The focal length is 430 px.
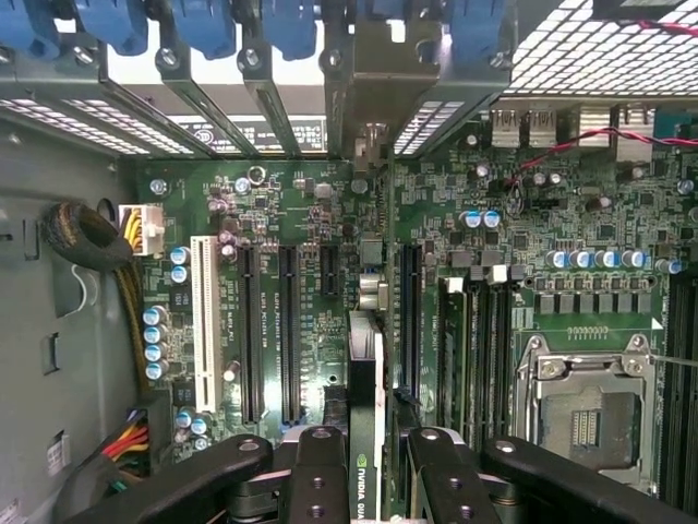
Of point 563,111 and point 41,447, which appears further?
point 563,111

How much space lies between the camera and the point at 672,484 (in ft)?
0.761

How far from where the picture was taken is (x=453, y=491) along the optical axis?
0.078 metres

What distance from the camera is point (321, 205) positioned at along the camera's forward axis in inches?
8.53

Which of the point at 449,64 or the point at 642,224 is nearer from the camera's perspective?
the point at 449,64

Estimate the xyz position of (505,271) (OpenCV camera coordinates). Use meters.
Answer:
(0.075, 0.002, 0.204)

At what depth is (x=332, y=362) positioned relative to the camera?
22.2 centimetres

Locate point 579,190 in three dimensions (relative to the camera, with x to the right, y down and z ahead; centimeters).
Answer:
(11.8, -3.9, 21.8)

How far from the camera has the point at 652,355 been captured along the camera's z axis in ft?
0.744

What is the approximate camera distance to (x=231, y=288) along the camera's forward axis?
0.711ft

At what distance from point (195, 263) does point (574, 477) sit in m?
0.176

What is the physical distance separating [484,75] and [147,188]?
170mm

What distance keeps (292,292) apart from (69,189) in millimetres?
106

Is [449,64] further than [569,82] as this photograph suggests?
No

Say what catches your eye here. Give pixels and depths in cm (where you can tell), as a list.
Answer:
- gpu (364, 425)
- motherboard (295, 317): 22.0 cm

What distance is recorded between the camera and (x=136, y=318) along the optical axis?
212 millimetres

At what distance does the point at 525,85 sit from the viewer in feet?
0.554
